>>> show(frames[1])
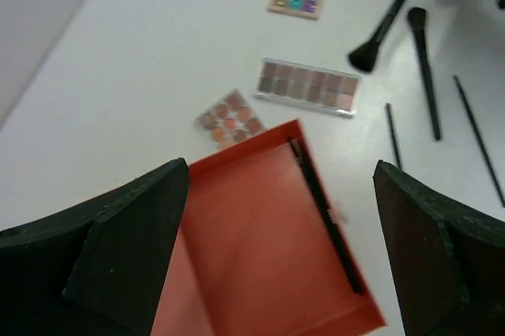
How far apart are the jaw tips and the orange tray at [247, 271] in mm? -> About 238 millimetres.
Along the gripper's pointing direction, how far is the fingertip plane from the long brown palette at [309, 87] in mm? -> About 248 millimetres.
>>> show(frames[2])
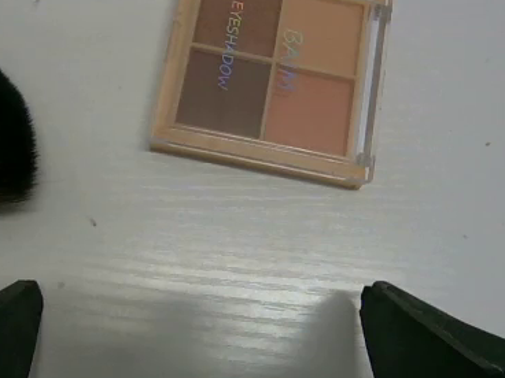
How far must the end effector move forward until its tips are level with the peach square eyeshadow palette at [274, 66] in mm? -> About 66 millimetres.
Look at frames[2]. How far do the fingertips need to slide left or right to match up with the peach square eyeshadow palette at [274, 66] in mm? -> Right 23 millimetres.
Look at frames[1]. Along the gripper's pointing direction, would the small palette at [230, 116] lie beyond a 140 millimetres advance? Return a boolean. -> True
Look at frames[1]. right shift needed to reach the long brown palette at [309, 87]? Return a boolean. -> True
